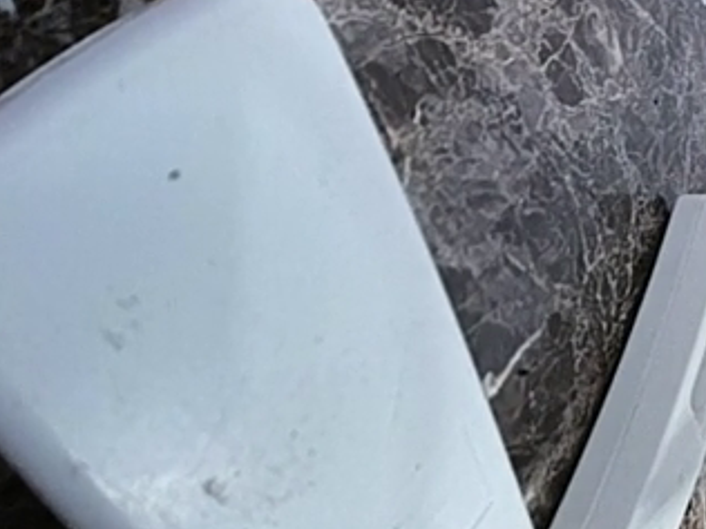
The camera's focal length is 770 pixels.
Estimate the camera's range to the spot at pixel (617, 12). Give it in centimeters. Just the number.

17.6

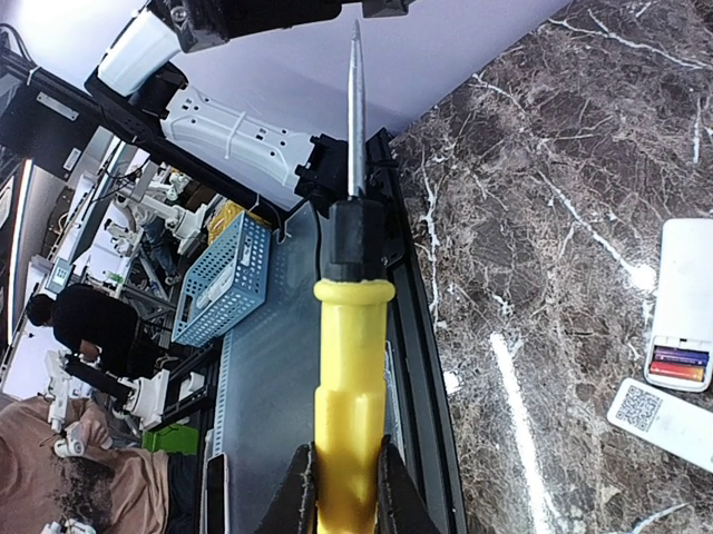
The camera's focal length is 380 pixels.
Estimate the camera's range to the spot at pixel (509, 347). Give it in centimeters. Just the number.

32.3

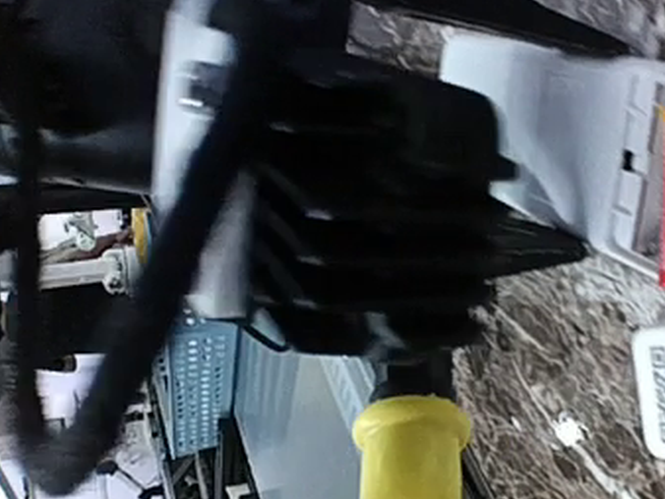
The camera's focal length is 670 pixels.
Estimate the camera's range to the spot at pixel (542, 362). Give it in centimeters. Just the number.

23.1

